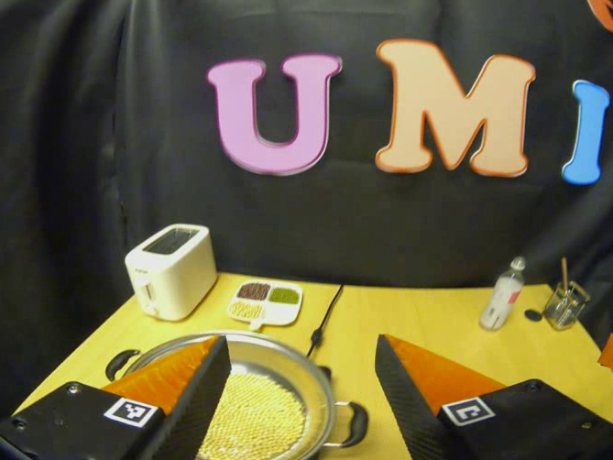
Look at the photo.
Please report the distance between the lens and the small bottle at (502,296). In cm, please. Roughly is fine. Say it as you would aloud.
forty-six centimetres
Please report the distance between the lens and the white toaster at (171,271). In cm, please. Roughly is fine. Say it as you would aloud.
forty-nine centimetres
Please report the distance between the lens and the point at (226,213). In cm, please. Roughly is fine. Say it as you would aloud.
sixty-seven centimetres
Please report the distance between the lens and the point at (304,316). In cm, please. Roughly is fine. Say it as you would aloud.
fifty-eight centimetres
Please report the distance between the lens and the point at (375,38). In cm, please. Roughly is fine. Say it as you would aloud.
forty-five centimetres
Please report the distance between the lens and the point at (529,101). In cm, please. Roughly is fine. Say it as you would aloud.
forty-three centimetres
